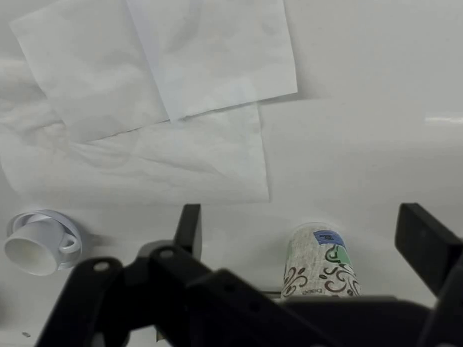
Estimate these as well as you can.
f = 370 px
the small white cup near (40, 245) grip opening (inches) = 2.6
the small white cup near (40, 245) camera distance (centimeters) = 39.1
